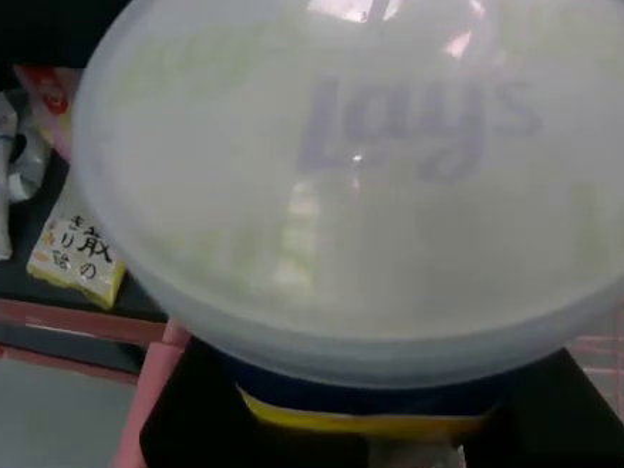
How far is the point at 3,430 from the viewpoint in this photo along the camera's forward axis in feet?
3.381

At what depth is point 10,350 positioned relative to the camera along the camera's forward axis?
3.464 ft

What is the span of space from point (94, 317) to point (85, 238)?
8.4 centimetres

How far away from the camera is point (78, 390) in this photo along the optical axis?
0.994 metres

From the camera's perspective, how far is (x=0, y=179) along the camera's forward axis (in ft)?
1.839

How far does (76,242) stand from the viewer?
0.497 metres

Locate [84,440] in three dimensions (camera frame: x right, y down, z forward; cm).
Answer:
(-45.8, 41.5, 95.2)

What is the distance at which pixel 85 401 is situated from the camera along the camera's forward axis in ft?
3.214

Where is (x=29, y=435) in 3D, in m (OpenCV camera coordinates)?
(-0.598, 0.427, 1.003)

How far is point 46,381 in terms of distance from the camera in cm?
103.2

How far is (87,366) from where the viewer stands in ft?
3.149

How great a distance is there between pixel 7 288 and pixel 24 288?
2.6 cm

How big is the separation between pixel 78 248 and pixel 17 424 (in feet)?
2.523

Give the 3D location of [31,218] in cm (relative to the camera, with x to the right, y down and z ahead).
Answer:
(-33.8, -1.9, 57.2)

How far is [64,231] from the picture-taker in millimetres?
505
